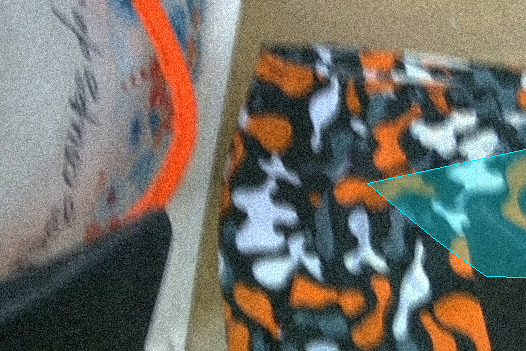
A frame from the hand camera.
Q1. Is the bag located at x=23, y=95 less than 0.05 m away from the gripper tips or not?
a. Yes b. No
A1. b.

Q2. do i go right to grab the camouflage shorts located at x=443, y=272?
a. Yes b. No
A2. a.

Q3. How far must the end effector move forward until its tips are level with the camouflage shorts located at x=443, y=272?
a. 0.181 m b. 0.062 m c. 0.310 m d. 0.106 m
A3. b.

